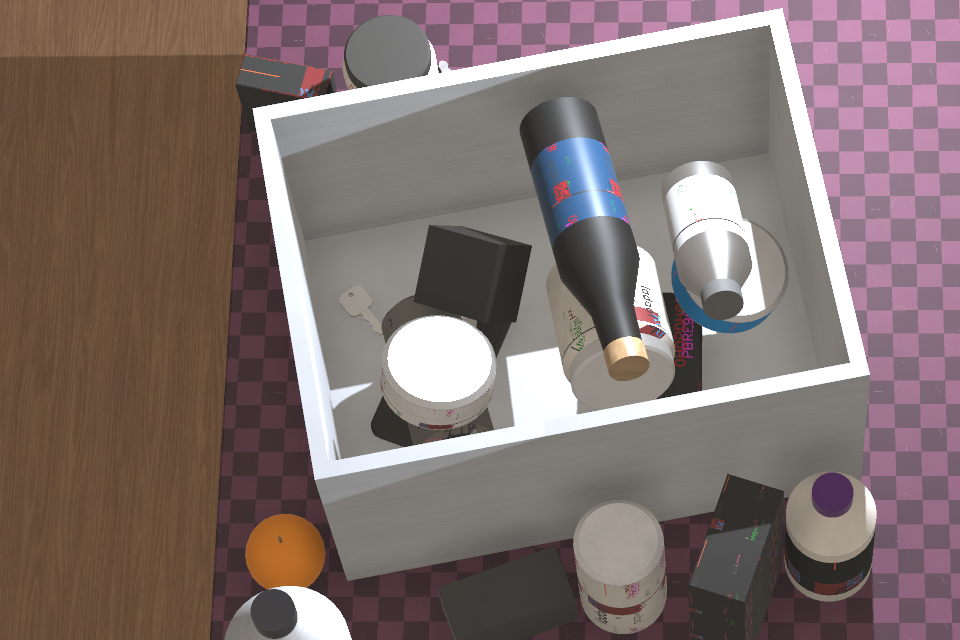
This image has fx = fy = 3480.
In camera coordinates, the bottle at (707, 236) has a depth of 8.4 ft.
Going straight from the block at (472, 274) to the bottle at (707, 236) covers 0.6 ft.
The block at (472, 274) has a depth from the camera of 8.5 ft.
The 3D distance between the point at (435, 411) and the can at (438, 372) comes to 0.1 ft.
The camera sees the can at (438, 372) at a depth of 8.4 ft.
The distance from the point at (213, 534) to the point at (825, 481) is 3.5 ft.
